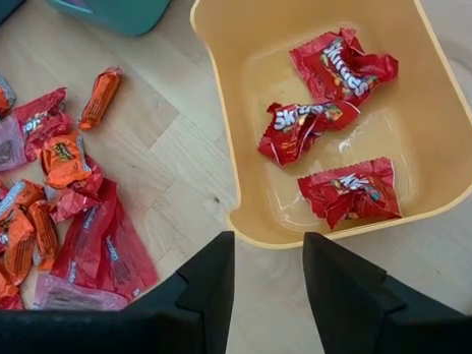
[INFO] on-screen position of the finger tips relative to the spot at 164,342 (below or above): above
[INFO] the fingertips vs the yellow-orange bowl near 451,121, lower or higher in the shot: lower
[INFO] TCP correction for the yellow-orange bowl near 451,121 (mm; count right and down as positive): [+109, -25]
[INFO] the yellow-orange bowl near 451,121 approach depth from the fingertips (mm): 89
